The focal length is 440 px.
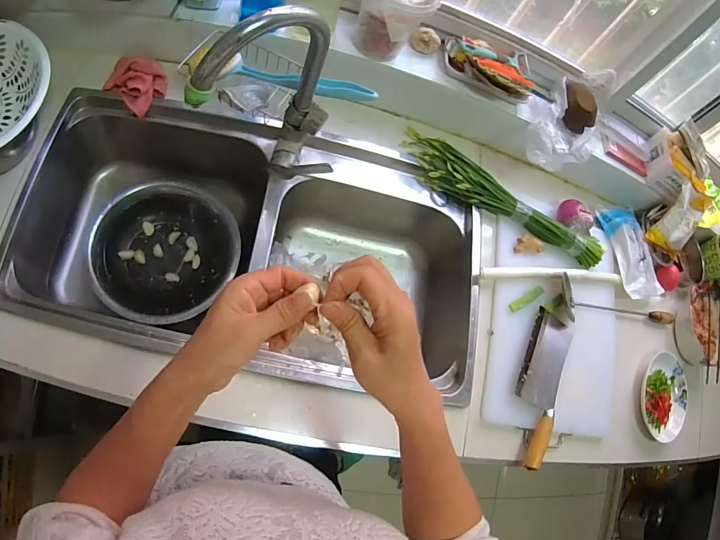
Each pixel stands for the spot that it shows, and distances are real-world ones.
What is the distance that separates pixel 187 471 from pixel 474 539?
1.014 feet

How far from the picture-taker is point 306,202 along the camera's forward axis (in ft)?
2.609

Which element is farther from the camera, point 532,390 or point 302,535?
point 532,390

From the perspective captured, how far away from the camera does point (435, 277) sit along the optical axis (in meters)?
0.848

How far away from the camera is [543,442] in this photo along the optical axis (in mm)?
638

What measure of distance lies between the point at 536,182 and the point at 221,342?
0.764 m

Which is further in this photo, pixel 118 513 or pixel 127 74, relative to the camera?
pixel 127 74

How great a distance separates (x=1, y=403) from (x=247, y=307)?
2.407ft

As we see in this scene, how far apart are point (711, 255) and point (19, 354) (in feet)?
5.026

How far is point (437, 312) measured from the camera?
79.6 centimetres

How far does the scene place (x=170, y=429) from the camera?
313 millimetres

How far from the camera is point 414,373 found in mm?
327

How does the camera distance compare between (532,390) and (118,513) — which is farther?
(532,390)

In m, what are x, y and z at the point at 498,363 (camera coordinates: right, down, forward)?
(0.232, 0.151, 0.684)

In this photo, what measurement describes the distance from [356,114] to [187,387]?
61.9 centimetres

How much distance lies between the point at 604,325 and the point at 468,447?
1.253 ft

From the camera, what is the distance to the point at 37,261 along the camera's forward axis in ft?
2.005

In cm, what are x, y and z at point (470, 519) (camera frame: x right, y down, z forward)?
(11.3, 23.5, 35.9)

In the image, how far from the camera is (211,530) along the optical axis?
0.252 metres

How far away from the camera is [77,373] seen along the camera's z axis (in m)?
0.488

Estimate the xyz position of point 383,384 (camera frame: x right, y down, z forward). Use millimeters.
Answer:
(19, 87, 325)
